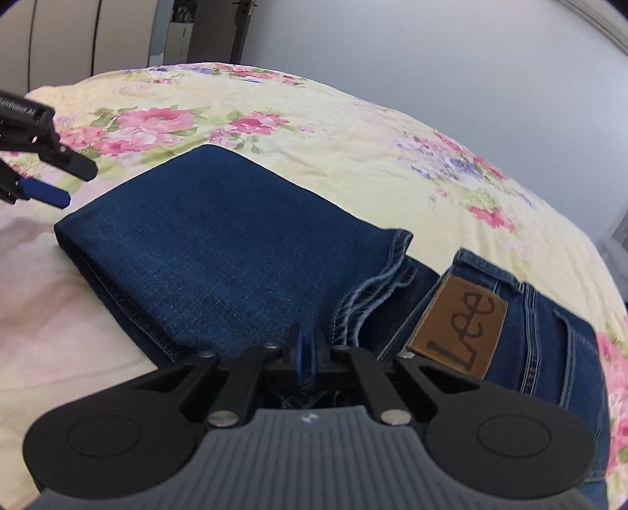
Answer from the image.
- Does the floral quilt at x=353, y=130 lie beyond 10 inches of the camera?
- Yes.
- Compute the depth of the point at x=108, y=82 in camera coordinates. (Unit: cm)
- About 52.2 centimetres.
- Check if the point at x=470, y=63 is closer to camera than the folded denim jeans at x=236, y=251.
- No.
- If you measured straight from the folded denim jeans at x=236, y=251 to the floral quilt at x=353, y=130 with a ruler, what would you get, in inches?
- About 18.2 inches, straight-line.
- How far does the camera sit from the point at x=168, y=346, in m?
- Somewhere near 0.147 metres.
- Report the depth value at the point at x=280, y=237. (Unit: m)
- It's about 0.205 metres away.
